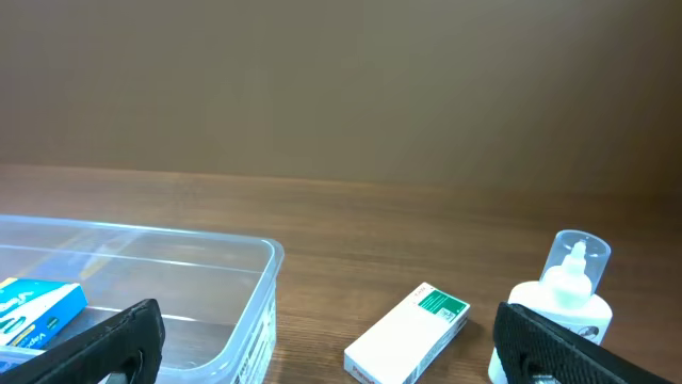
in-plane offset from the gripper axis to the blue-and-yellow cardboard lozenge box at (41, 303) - left by 26.2 cm, down by 14.4 cm
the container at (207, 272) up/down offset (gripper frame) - down by 12.0 cm
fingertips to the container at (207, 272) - 24.0 cm
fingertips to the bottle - 19.6 cm
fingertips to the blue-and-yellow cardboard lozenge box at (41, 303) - 33.9 cm
